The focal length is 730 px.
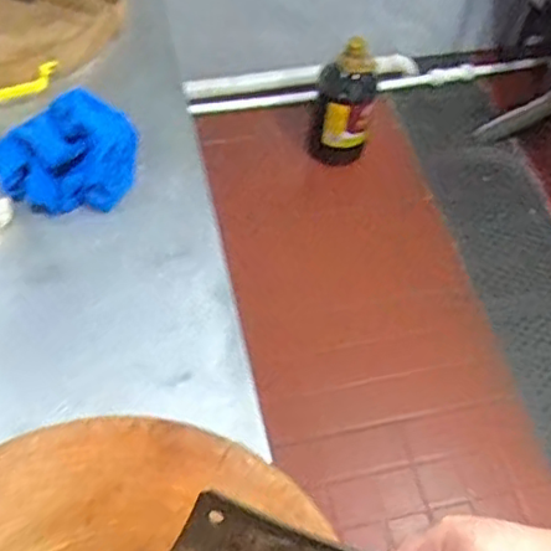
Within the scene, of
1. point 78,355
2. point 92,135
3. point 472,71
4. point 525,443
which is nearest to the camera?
point 78,355

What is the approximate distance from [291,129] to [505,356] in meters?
0.808

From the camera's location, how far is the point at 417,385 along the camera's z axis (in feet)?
5.839

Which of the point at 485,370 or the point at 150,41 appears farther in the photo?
the point at 485,370

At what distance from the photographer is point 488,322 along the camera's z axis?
186.3 cm

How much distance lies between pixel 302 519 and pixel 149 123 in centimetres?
56.1

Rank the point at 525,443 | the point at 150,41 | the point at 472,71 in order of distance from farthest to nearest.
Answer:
the point at 472,71 > the point at 525,443 > the point at 150,41

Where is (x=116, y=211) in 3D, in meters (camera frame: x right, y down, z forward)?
(-0.183, -0.073, 0.836)

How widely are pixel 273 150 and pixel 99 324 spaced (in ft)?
4.129

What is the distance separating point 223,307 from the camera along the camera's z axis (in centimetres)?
77.4

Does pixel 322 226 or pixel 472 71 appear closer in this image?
pixel 322 226

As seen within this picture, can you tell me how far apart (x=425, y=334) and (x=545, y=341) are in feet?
1.035

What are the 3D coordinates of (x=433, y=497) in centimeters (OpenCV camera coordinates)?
(33.8, 47.3, 152.8)

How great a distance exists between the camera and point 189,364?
74.4 cm

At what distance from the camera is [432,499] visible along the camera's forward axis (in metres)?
1.525

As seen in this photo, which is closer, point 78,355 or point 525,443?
point 78,355

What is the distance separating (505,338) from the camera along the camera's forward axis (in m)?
1.856

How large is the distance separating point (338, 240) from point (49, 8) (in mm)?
1148

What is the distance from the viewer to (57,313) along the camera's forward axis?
2.518 ft

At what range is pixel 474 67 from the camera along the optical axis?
240.7 centimetres

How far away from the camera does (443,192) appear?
201.3 centimetres

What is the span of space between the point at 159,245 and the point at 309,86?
118.1 centimetres

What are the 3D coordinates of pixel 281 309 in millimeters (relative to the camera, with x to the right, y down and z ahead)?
(15, 91, 1920)
